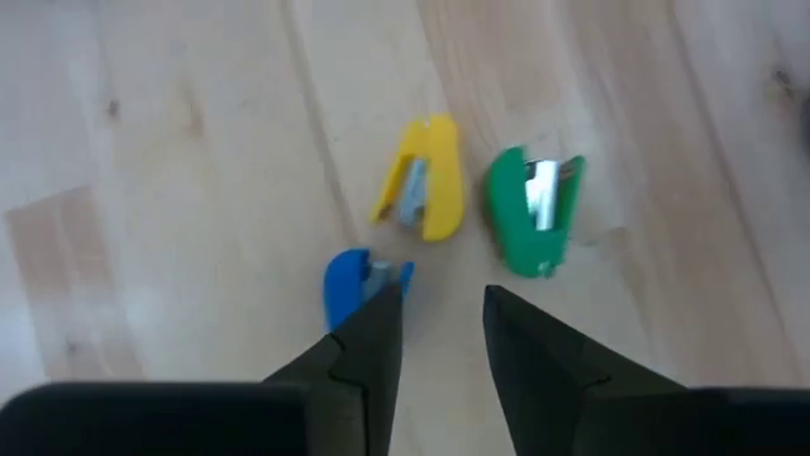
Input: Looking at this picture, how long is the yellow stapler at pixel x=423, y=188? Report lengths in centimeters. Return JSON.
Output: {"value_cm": 3.4}
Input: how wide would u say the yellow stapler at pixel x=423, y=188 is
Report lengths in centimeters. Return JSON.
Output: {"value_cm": 2.4}
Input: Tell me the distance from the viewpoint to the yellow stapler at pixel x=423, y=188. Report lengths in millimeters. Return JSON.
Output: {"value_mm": 128}
